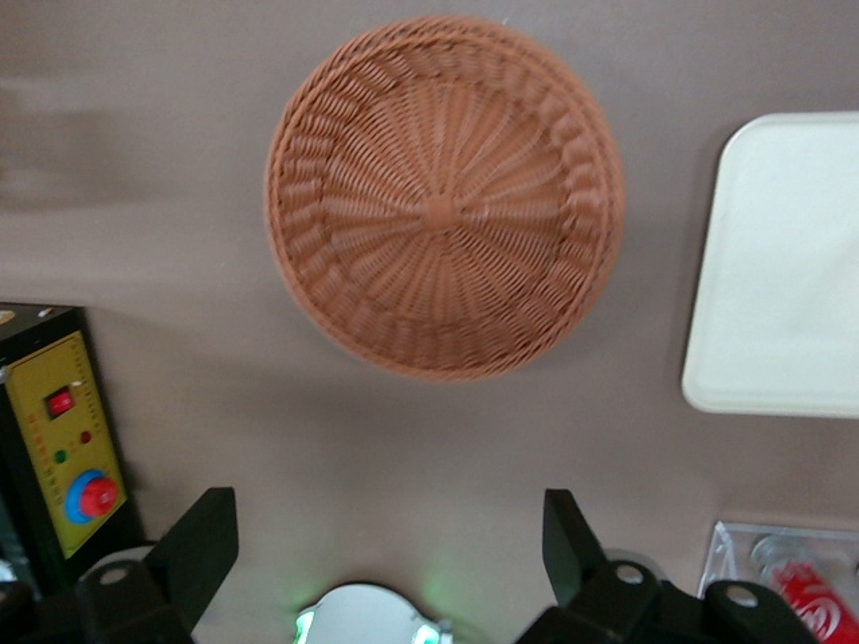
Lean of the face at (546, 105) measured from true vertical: 27 deg
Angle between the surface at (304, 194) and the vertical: 28 deg
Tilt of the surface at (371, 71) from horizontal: 63 deg
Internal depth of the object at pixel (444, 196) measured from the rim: 0.048 m
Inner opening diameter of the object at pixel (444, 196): 0.273 m
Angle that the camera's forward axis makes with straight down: 23 deg
